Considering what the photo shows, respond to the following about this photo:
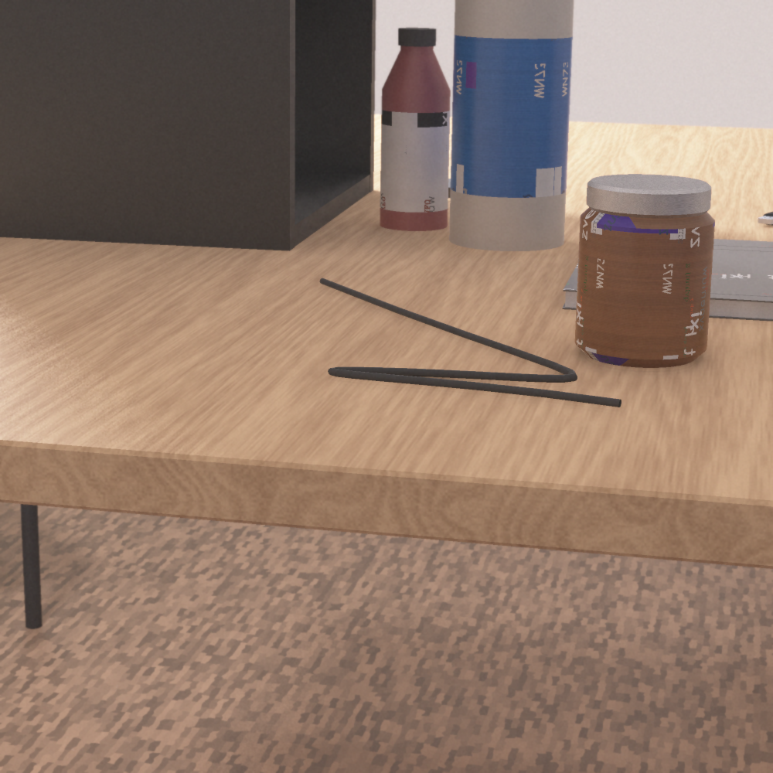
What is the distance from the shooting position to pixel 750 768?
2.42 m

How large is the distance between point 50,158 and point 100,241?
0.07 meters

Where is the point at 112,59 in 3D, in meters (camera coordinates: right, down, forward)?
(-0.200, -0.239, 1.243)

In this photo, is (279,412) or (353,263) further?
(353,263)

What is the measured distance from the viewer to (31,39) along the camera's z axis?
4.102ft

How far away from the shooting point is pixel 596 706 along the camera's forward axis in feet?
8.57

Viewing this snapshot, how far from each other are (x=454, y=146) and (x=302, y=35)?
30.7 centimetres

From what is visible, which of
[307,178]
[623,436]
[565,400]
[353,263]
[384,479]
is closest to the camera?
[384,479]

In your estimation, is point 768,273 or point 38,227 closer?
point 768,273

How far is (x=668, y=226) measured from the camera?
2.956 ft

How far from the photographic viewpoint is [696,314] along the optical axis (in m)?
0.92

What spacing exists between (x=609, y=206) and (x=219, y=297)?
0.952ft

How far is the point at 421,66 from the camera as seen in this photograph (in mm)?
1324

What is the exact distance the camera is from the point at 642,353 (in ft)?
3.01

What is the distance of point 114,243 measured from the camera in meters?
1.28

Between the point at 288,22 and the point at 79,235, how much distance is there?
22.8 centimetres

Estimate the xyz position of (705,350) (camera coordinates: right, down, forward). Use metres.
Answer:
(0.176, -0.020, 0.939)
